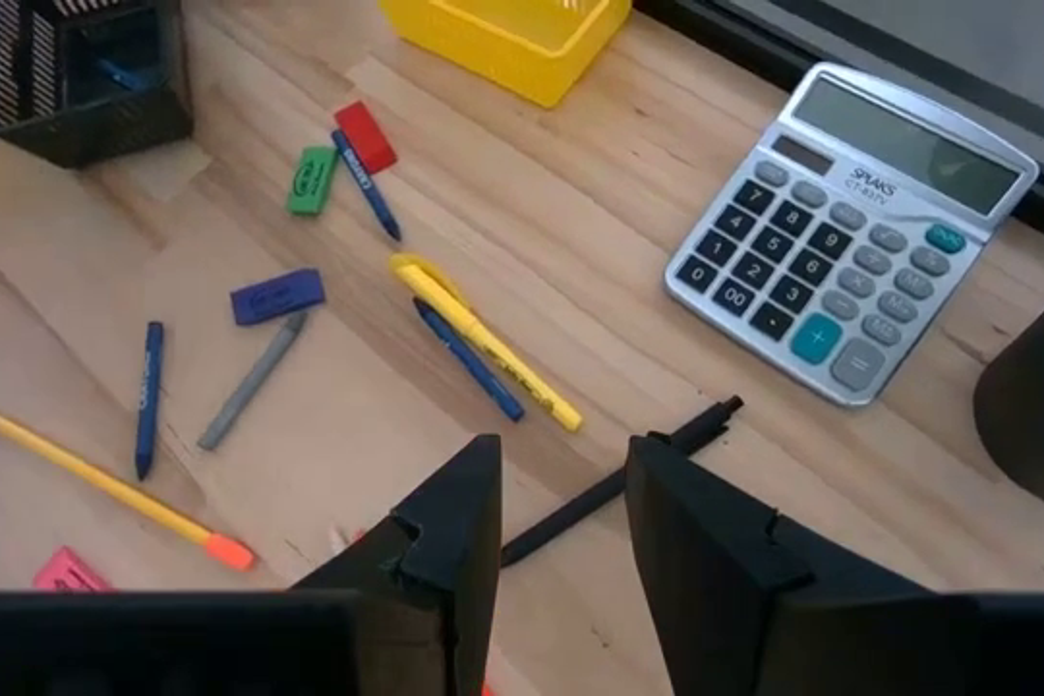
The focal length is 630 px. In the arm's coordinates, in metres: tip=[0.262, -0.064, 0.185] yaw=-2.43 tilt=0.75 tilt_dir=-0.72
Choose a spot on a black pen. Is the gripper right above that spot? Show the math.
Black pen: at (580, 505)
Where the gripper would land: (586, 551)
Offset right in the picture ≈ -0.001 m
Offset up in the picture ≈ 0.021 m
Picture right, in the arm's axes = (cos(yaw), sin(yaw)) = (cos(-2.43), sin(-2.43)) = (-0.757, -0.653)
Picture up, in the arm's axes = (-sin(yaw), cos(yaw)) = (0.653, -0.757)
Move = offset right × picture right + offset up × picture up = -0.001 × (-0.757, -0.653) + 0.021 × (0.653, -0.757) = (0.014, -0.015) m
Goal = tip + move = (0.262, -0.064) + (0.014, -0.015) = (0.276, -0.079) m
Length of the move = √(0.014² + (-0.015)²) = 0.021 m
Lined up (within 0.02 m)? 0.021 ≥ 0.02, so no
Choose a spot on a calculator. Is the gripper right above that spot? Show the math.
Calculator: at (855, 232)
Where the gripper would land: (586, 551)
Offset right in the picture ≈ 0.141 m
Offset up in the picture ≈ 0.151 m
Picture right, in the arm's axes = (cos(yaw), sin(yaw)) = (cos(-2.43), sin(-2.43)) = (-0.757, -0.653)
Picture up, in the arm's axes = (-sin(yaw), cos(yaw)) = (0.653, -0.757)
Move = offset right × picture right + offset up × picture up = 0.141 × (-0.757, -0.653) + 0.151 × (0.653, -0.757) = (-0.008, -0.206) m
Goal = tip + move = (0.262, -0.064) + (-0.008, -0.206) = (0.254, -0.270) m
Length of the move = √((-0.008)² + (-0.206)²) = 0.206 m
Lined up (within 0.02 m)? 0.206 ≥ 0.02, so no
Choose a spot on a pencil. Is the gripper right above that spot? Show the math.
Pencil: at (113, 490)
Where the gripper would land: (586, 551)
Offset right in the picture ≈ -0.237 m
Offset up in the picture ≈ 0.029 m
Picture right, in the arm's axes = (cos(yaw), sin(yaw)) = (cos(-2.43), sin(-2.43)) = (-0.757, -0.653)
Picture up, in the arm's axes = (-sin(yaw), cos(yaw)) = (0.653, -0.757)
Move = offset right × picture right + offset up × picture up = -0.237 × (-0.757, -0.653) + 0.029 × (0.653, -0.757) = (0.198, 0.133) m
Goal = tip + move = (0.262, -0.064) + (0.198, 0.133) = (0.460, 0.069) m
Length of the move = √(0.198² + 0.133²) = 0.239 m
Lined up (within 0.02 m)? 0.239 ≥ 0.02, so no
